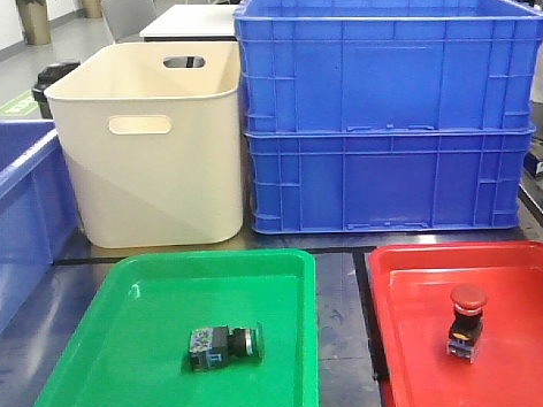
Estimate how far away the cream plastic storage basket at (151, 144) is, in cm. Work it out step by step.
Edge pixels: (61, 146), (241, 143)
Actual size ≈ 24.1 cm
Size in the image = √((241 − 61)² + (146 − 143)²) = 180 px
Focal length ≈ 570 px
Distance = focal length × actual size ÷ size in the image = 570 × 24.1 ÷ 180 = 76.3 cm
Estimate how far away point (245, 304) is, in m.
0.71
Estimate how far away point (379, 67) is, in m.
0.77
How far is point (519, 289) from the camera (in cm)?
74.8
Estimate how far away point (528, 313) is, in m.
0.70
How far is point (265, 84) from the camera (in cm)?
77.0
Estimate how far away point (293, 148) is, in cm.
81.2
